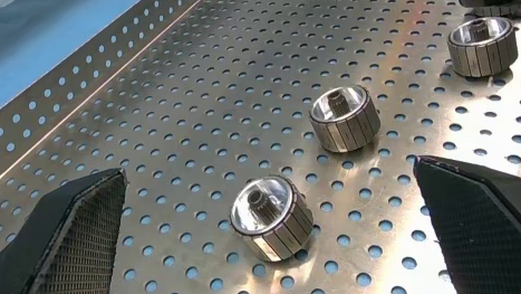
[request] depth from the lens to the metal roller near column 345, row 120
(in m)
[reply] The depth is 0.245m.
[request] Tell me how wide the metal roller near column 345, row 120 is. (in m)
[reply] Roughly 0.037m.
